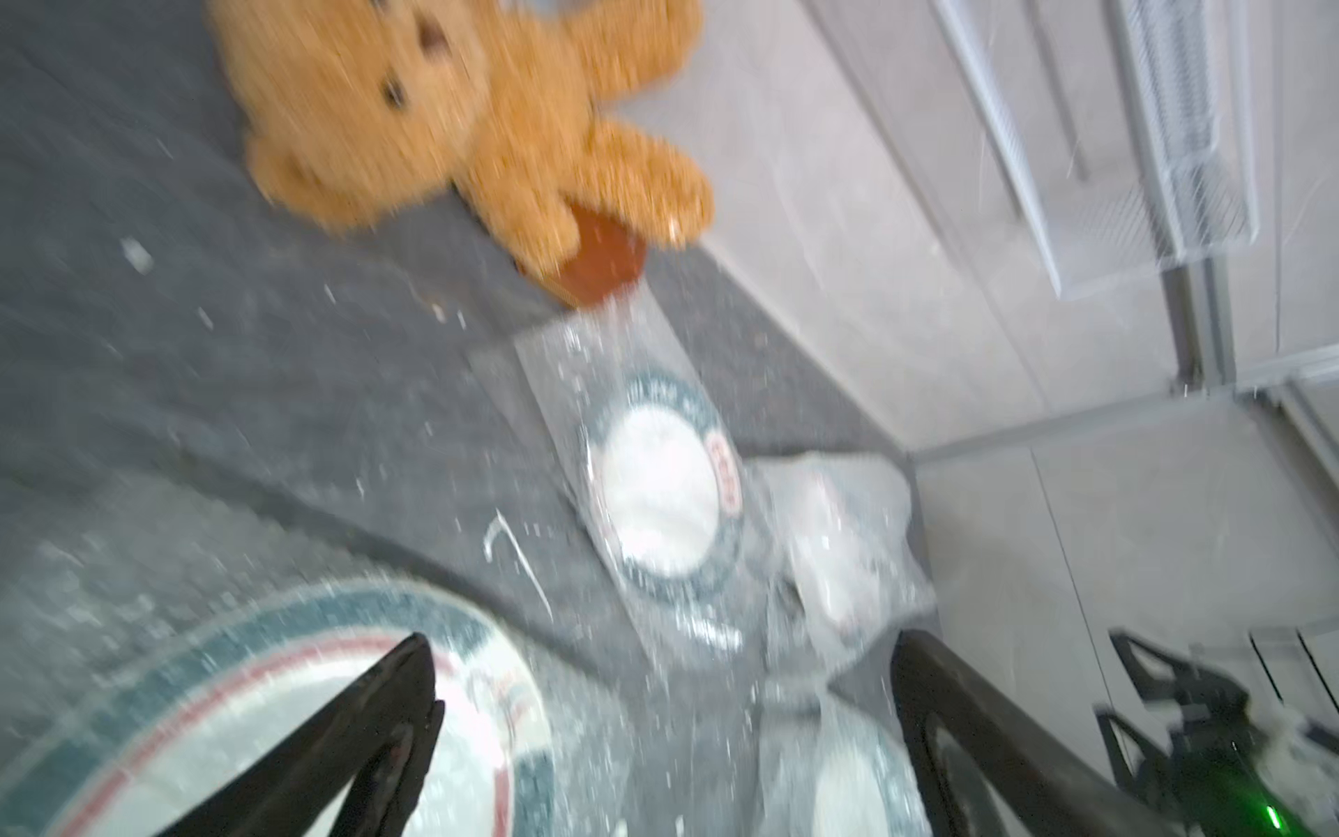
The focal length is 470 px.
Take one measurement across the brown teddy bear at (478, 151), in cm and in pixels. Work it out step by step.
True size ≈ 26.7 cm
Edge pixels: (247, 151), (677, 151)
Apparent size = 677 − 247 = 430 px
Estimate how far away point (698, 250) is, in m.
0.56
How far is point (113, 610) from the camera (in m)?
0.17
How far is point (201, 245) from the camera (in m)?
0.23
